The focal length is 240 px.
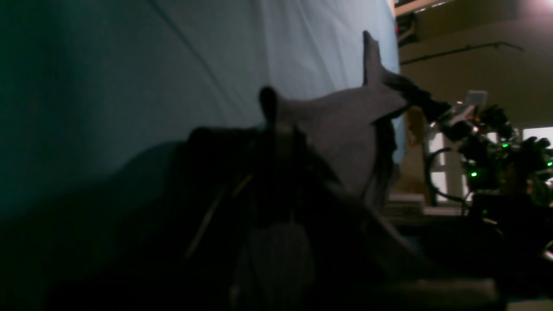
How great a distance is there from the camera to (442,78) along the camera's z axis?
2038 millimetres

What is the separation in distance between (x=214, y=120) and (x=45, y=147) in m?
0.084

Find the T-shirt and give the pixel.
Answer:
(346,116)

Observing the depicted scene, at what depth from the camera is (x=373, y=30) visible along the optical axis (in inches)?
23.01

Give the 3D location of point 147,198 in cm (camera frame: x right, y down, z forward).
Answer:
(-6.6, 2.0, 11.6)

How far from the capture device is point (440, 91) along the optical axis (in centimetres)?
205.8

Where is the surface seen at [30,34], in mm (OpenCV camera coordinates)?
(-92, -45, 83)

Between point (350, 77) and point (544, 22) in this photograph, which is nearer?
point (350, 77)

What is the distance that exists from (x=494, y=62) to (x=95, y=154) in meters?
2.597

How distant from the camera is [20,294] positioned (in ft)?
0.257

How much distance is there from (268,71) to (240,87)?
42mm

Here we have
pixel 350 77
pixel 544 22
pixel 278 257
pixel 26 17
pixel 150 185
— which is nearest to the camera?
pixel 26 17

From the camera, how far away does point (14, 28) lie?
80 mm

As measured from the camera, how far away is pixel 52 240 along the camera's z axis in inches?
3.39

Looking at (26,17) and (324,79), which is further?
(324,79)

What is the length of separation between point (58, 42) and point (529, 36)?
268.1 cm

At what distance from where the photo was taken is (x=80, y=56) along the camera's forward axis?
96 millimetres

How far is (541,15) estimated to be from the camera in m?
1.677
